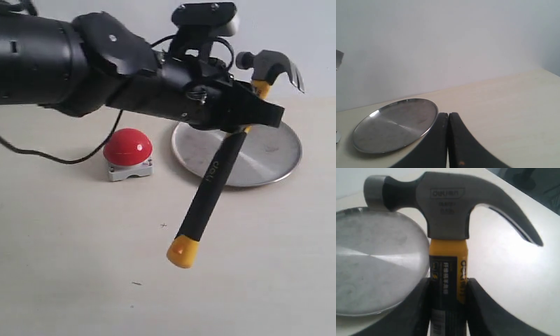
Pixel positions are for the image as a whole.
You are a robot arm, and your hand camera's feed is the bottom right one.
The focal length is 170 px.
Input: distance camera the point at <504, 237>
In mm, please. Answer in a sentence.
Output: The camera sees the point at <504, 237> at a depth of 492 mm.
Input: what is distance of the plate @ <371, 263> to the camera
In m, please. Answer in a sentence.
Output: In camera coordinates, the plate @ <371, 263> has a depth of 0.355 m.
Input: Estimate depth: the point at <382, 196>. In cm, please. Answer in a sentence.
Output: The estimated depth of the point at <382, 196> from the camera is 9.7 cm.
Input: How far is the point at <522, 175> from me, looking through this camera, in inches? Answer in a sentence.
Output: The point at <522, 175> sits 80.5 in from the camera.
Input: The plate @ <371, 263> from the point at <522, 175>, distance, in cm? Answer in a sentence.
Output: Measured in 3D, the distance from the plate @ <371, 263> to the point at <522, 175> is 215.7 cm.
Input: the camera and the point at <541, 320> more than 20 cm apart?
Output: yes
